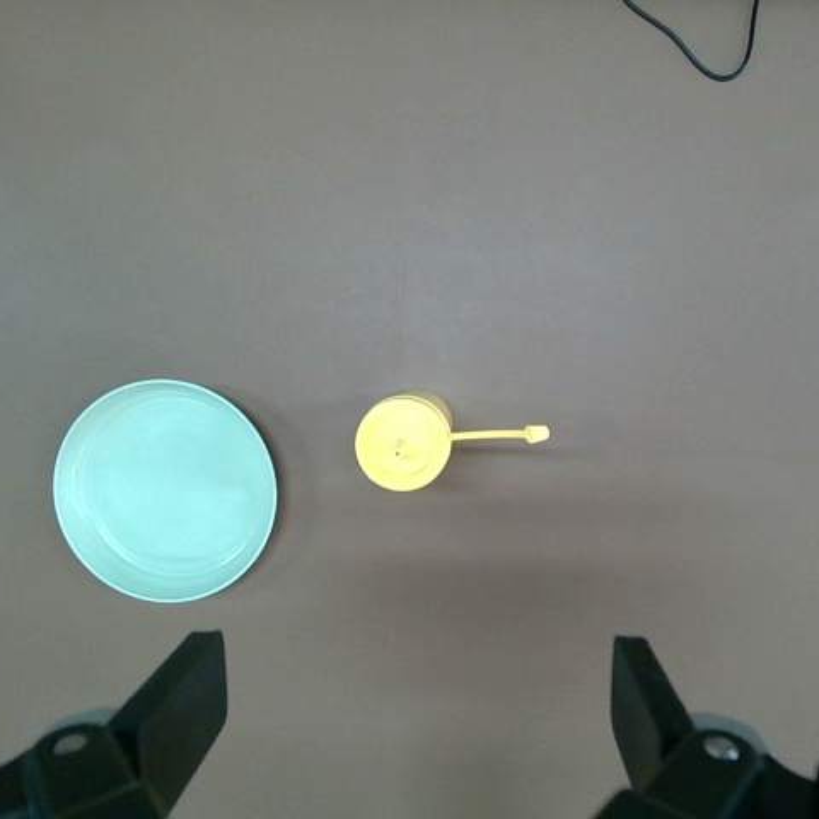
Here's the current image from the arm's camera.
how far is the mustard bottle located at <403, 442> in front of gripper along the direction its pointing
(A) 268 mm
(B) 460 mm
A
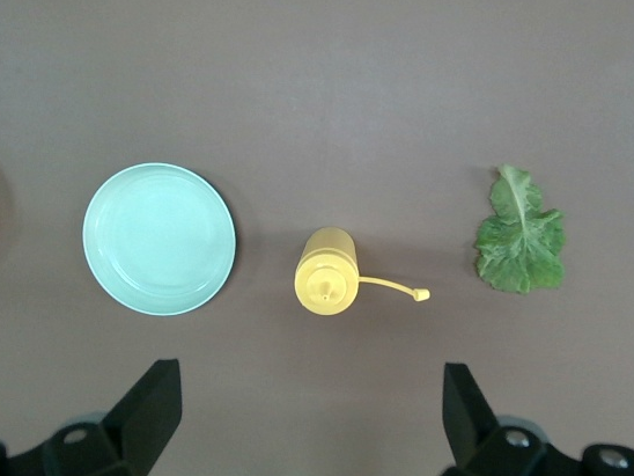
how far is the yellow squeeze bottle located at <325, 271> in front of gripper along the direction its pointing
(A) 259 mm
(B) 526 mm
A
